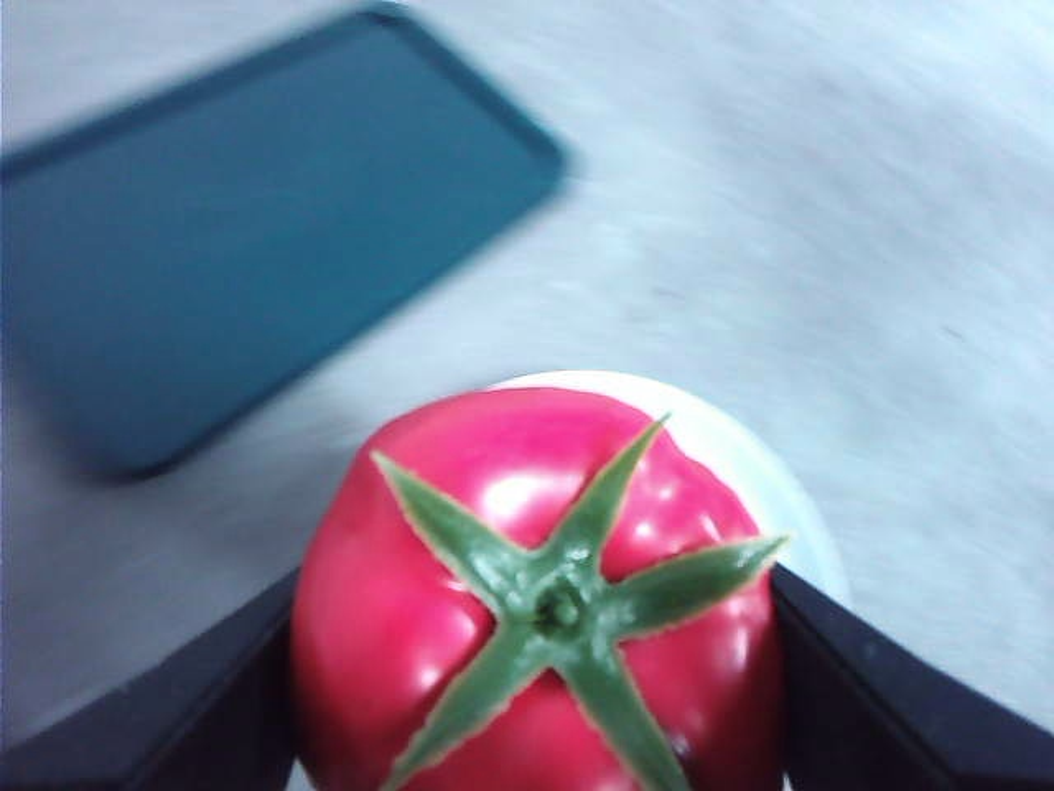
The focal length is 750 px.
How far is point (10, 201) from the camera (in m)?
0.312
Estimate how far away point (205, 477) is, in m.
0.279
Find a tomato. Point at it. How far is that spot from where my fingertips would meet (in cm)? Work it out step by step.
Where the fingertips would meet: pixel (545, 576), depth ~ 12.3 cm
Tomato: pixel (532, 651), depth ~ 9.1 cm
Ahead = object depth - fingertip depth = 9.1 - 12.3 = -3.2 cm
Right of the fingertips ~ -0.2 cm
Down from the fingertips ~ 0.1 cm
Distance = sqrt(ahead**2 + right**2 + down**2) = sqrt((-3.2)**2 + (-0.2)**2 + 0.1**2) = 3.2 cm
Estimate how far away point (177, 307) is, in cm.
30.6
